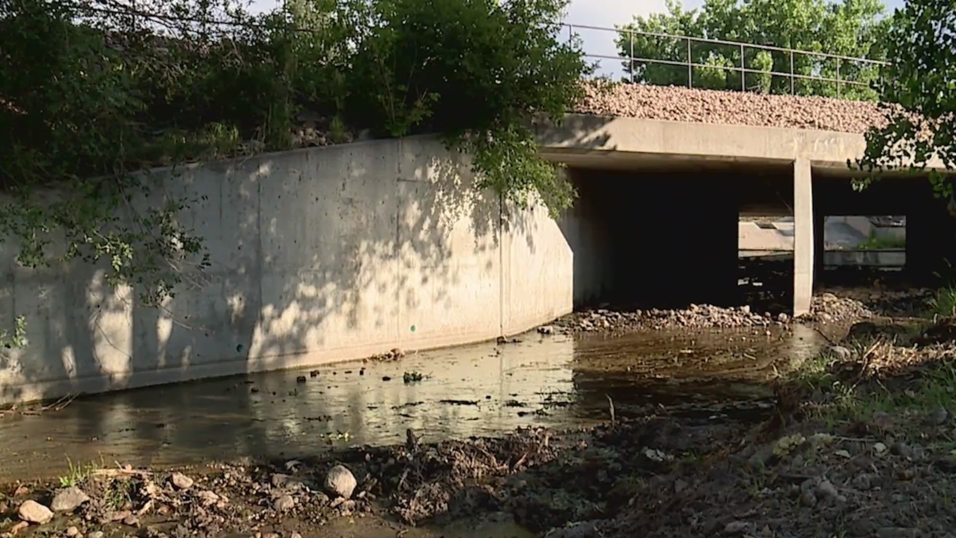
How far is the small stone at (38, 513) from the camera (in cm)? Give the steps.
Edge pixels: (19, 505), (50, 520)
Actual size ≈ 20.1 cm
Size in the image = √((50 − 19)² + (520 − 505)²) = 34 px
Focal length ≈ 870 px
Depth = focal length × actual size / size in the image = 870 × 20.1 / 34 = 514.3 cm
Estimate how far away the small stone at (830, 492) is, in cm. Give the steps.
Edge pixels: (819, 481), (843, 502)
Actual size ≈ 13.6 cm
Size in the image = √((843 − 819)² + (502 − 481)²) = 32 px
Depth = focal length × actual size / size in the image = 870 × 13.6 / 32 = 369.8 cm
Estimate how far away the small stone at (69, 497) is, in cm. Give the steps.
Edge pixels: (49, 505), (89, 497)
Actual size ≈ 24.5 cm
Size in the image = √((89 − 49)² + (505 − 497)²) = 41 px
Depth = focal length × actual size / size in the image = 870 × 24.5 / 41 = 519.9 cm
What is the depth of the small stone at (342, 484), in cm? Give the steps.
Edge pixels: (326, 473), (355, 488)
Actual size ≈ 21.0 cm
Size in the image = √((355 − 326)² + (488 − 473)²) = 33 px
Depth = focal length × actual size / size in the image = 870 × 21.0 / 33 = 553.6 cm
